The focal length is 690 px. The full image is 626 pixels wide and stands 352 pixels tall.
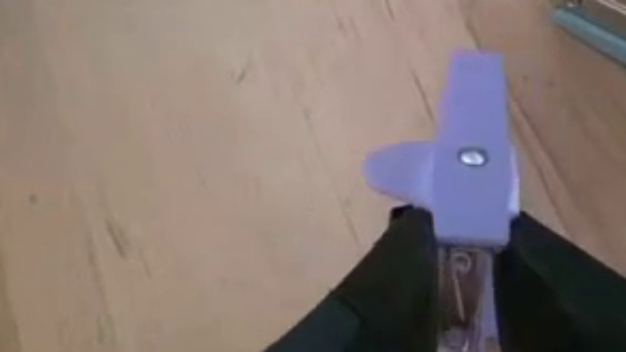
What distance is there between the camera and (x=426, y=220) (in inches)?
3.84

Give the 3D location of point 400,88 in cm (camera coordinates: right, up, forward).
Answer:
(1.9, 1.9, 14.9)

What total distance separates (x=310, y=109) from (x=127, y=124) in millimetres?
41

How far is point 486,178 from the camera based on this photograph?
0.102 meters

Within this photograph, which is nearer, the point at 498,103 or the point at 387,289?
the point at 387,289

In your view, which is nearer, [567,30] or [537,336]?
[537,336]

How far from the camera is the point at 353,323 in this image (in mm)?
69

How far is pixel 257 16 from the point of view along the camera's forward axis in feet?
0.532

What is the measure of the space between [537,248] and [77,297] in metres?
0.097

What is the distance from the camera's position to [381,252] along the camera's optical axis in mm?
88

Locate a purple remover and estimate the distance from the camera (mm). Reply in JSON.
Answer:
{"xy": [462, 171], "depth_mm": 103}

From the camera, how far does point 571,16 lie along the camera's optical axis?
0.467 feet

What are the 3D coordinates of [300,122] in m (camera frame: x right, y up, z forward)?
(-0.002, 0.012, 0.150)

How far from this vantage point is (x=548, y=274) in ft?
0.254

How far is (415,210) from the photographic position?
0.334ft

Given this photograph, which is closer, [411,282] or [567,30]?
[411,282]

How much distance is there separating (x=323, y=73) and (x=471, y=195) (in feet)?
0.207

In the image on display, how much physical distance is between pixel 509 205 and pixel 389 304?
0.108 ft
